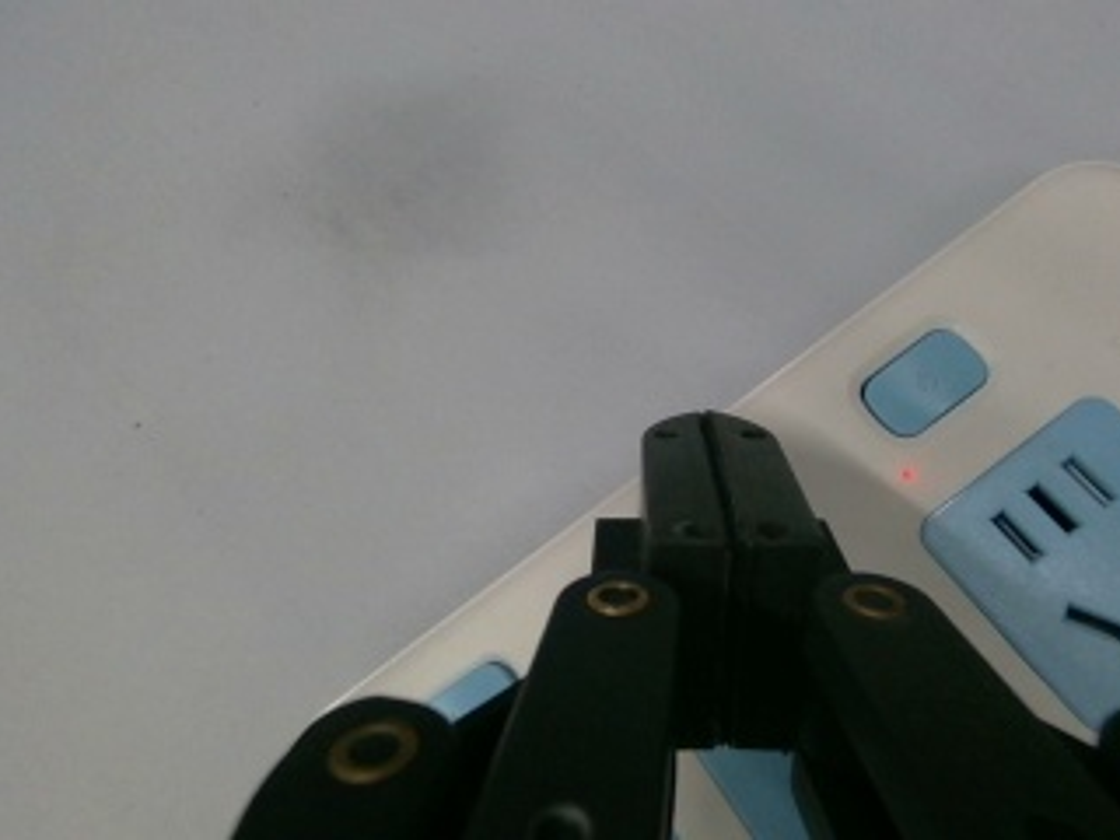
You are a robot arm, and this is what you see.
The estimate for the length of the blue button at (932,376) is 0.7 inches.
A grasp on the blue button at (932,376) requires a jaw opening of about 0.4 inches.
